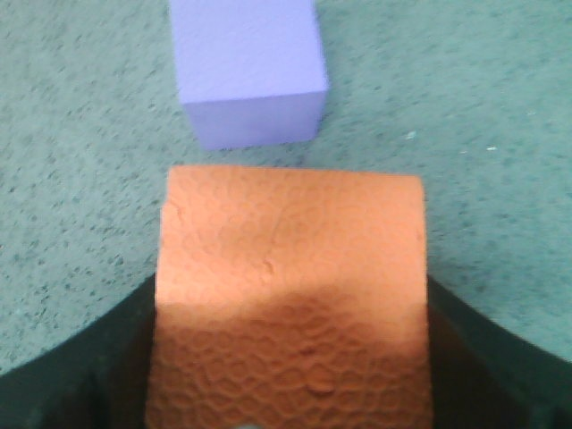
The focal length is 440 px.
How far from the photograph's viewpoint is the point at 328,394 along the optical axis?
8.8 cm

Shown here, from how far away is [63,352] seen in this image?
7.4 centimetres

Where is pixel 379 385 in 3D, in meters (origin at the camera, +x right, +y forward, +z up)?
(0.019, 0.089, -0.039)

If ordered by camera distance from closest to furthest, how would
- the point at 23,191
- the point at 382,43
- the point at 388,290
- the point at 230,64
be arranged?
the point at 388,290 → the point at 230,64 → the point at 23,191 → the point at 382,43

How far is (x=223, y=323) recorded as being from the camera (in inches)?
3.57

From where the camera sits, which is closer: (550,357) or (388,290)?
(550,357)

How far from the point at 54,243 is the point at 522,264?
237 mm

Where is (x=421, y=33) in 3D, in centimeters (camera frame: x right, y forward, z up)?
(7.8, 25.5, 9.3)

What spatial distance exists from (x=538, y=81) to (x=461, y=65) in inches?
1.74

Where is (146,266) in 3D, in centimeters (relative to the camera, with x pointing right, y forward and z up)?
(-7.0, 21.9, -3.6)

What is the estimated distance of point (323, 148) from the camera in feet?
0.776

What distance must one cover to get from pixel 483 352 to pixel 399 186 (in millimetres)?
39

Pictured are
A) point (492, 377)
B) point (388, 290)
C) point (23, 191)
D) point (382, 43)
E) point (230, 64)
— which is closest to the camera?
point (492, 377)

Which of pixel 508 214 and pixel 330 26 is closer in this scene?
pixel 508 214

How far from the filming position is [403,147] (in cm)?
23.8

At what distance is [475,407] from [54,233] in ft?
0.684

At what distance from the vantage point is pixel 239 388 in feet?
0.286

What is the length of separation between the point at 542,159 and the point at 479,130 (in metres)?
0.037

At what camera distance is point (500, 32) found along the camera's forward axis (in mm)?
258

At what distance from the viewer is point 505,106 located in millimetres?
246

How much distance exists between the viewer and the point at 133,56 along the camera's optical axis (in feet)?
0.805

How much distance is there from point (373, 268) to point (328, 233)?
0.012 metres

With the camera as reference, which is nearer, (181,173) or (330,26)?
(181,173)
